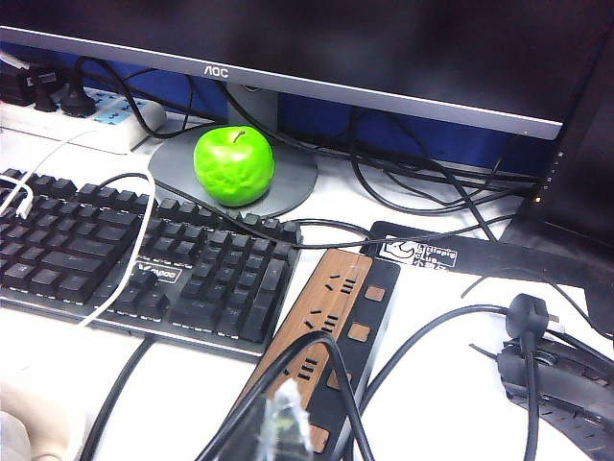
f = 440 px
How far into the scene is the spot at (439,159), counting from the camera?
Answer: 59.1 centimetres
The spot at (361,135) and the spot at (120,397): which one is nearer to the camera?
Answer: the spot at (120,397)
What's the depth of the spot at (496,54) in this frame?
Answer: 34.6 centimetres
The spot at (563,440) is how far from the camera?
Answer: 30.6 centimetres
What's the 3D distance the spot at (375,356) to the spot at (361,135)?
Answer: 34.5 centimetres
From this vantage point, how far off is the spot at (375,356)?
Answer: 33.2 centimetres
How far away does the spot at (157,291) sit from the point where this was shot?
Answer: 34.8 centimetres
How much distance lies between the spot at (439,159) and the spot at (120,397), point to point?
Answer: 46.8 centimetres
